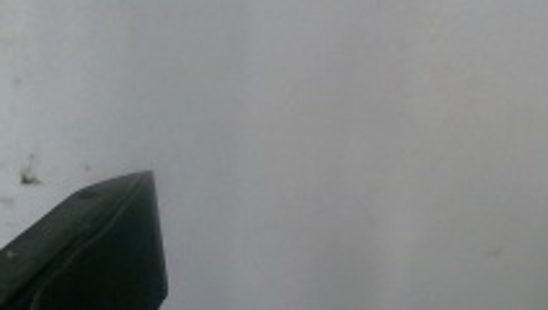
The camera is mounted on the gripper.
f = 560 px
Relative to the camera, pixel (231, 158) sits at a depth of 23.6 centimeters.
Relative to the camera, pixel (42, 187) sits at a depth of 24.7 centimeters.
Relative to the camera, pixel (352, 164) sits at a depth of 23.1 centimeters.
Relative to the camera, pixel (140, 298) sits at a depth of 8.9 centimeters.
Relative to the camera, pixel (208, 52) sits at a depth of 22.9 centimeters.
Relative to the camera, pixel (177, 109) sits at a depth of 23.5 centimeters.
